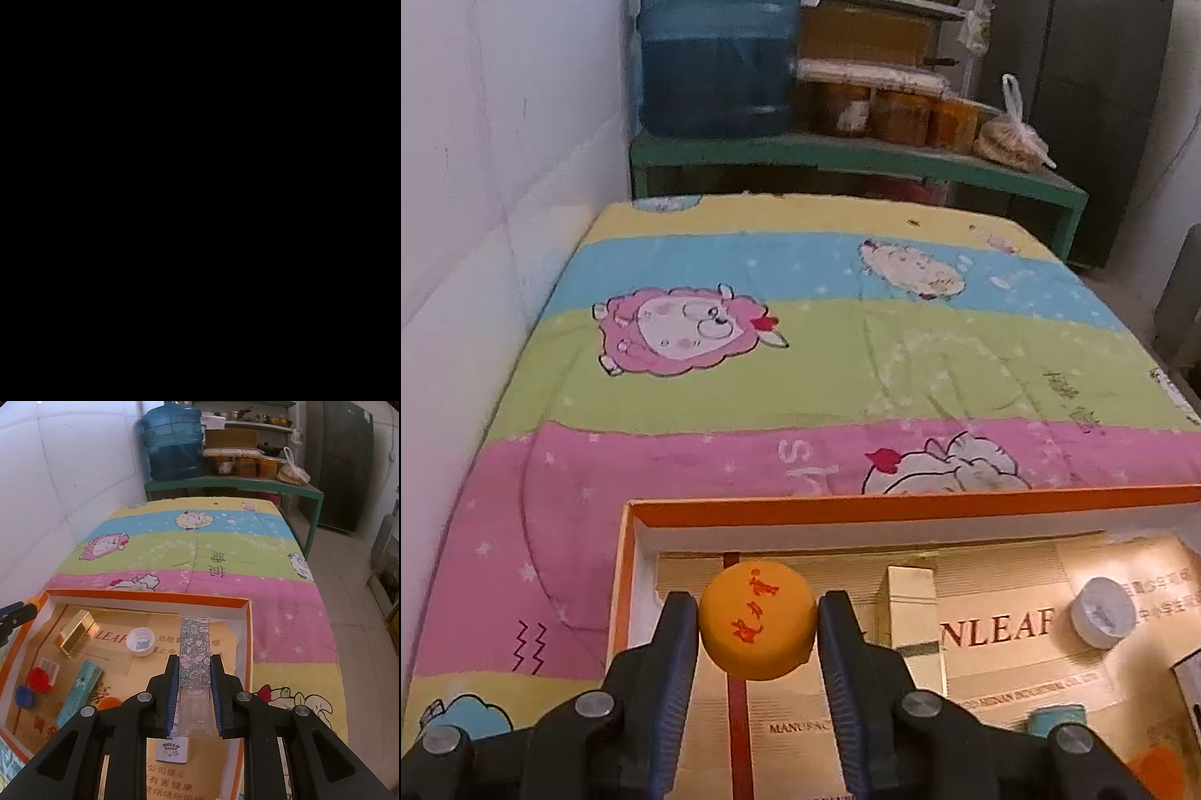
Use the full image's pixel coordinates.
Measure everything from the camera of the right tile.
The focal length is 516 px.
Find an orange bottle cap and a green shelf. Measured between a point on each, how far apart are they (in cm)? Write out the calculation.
Orange bottle cap: pixel (757, 621), depth: about 11.8 cm
Green shelf: pixel (850, 157), depth: about 69.2 cm
Gap in the image plane: about 55.2 cm
Depth gap = 69.2 - 11.8 = 57.4 cm
Total distance = sqrt(gap in the image plane^2 + depth gap^2) = sqrt(55.2^2 + 57.4^2) = 79.6 cm
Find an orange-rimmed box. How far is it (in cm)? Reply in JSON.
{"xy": [920, 501], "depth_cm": 18.7}
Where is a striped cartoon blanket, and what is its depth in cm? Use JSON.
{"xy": [832, 357], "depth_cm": 29.8}
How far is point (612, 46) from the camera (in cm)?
47.1
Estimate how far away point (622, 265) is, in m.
0.381
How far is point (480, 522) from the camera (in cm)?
20.9
